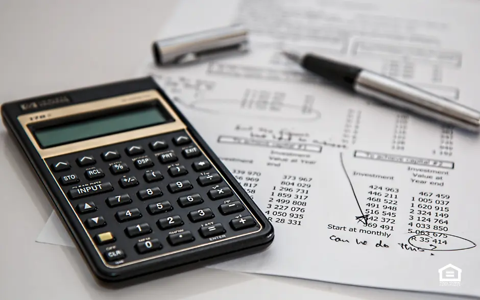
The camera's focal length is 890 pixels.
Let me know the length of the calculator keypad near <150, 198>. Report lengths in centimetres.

9.0 centimetres

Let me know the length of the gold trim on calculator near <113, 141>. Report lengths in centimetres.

13.0 centimetres

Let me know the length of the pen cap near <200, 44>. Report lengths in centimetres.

5.7 centimetres

